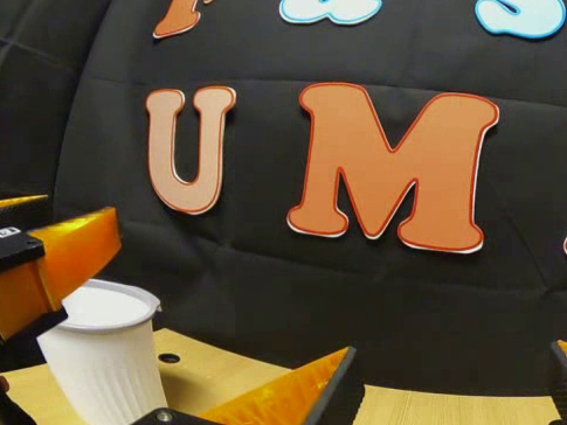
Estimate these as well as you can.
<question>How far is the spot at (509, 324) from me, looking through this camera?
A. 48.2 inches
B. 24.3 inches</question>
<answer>B. 24.3 inches</answer>
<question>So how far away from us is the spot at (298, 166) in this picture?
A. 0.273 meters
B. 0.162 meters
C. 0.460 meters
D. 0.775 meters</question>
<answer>D. 0.775 meters</answer>
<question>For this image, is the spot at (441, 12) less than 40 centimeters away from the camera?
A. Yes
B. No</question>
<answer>B. No</answer>
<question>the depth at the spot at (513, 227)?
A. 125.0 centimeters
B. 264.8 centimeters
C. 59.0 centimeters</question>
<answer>C. 59.0 centimeters</answer>
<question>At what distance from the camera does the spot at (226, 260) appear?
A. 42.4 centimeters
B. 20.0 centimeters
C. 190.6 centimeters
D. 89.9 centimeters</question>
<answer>D. 89.9 centimeters</answer>
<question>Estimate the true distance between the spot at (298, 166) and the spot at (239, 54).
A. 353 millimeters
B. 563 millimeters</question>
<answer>A. 353 millimeters</answer>
